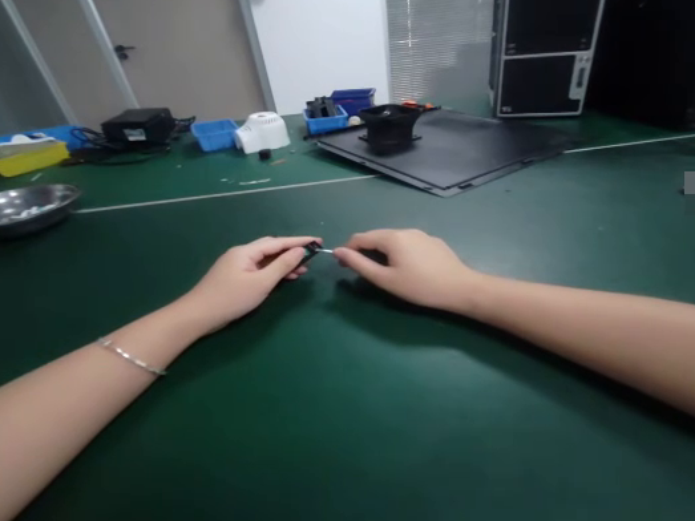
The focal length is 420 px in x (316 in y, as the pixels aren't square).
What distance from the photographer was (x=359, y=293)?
15.79 inches

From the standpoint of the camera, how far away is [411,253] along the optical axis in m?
0.356

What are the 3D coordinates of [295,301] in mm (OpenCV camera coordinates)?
(-47, 47, 397)

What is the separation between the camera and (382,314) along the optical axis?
0.372 m

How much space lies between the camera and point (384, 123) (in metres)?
0.727

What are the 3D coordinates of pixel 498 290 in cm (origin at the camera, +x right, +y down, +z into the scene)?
(11.0, 2.7, 32.5)

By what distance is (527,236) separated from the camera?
18.83 inches

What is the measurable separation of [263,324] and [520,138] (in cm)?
65.5

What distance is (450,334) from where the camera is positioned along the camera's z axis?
13.57 inches

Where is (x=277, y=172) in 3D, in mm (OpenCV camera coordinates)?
(-127, -209, 727)

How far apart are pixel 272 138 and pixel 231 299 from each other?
24.02 inches

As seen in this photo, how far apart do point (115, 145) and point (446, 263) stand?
95.7 centimetres

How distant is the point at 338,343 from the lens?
34.5 cm

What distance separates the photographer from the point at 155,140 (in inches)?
37.86

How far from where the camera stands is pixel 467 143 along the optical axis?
737 mm

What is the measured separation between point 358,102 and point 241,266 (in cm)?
80.5
